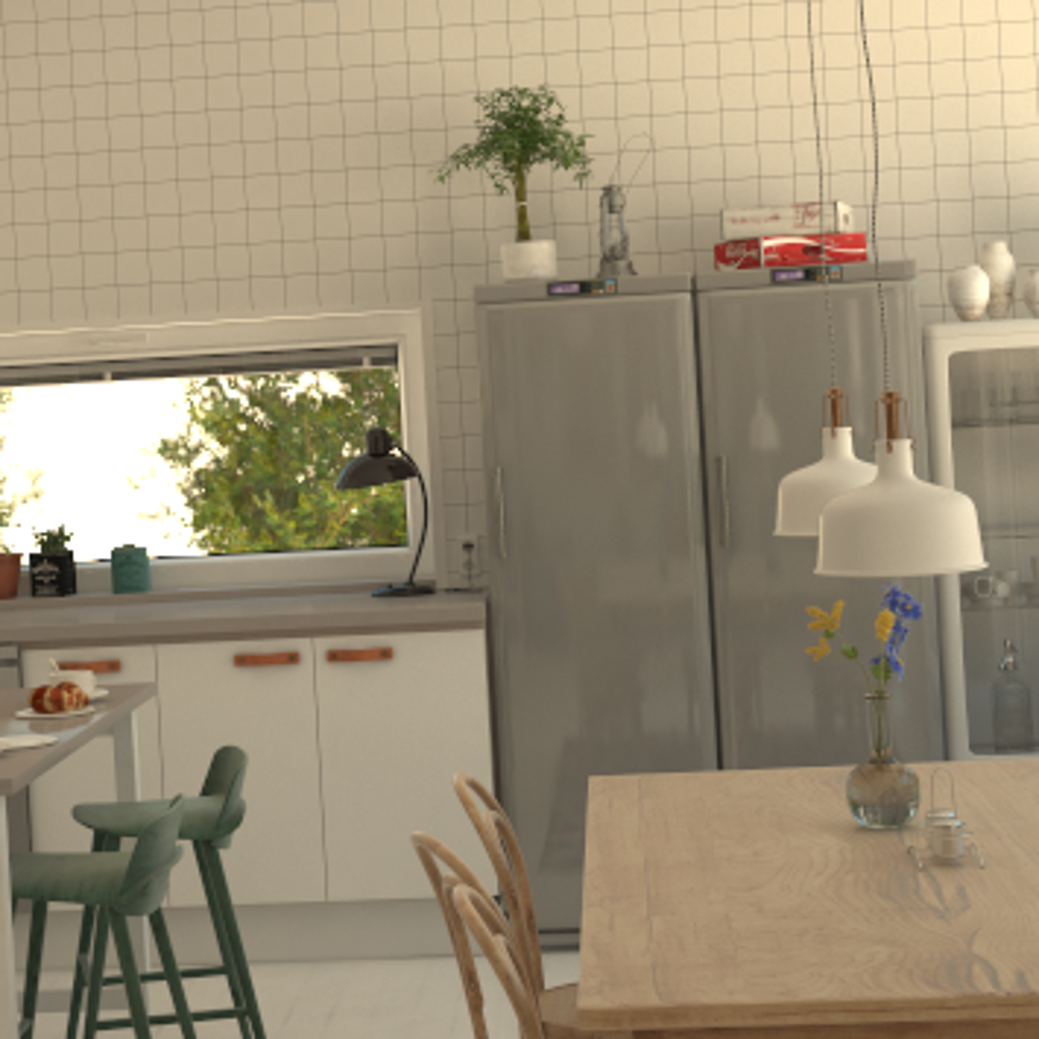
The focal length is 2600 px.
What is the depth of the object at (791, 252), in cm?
694.7
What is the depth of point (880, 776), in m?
4.080
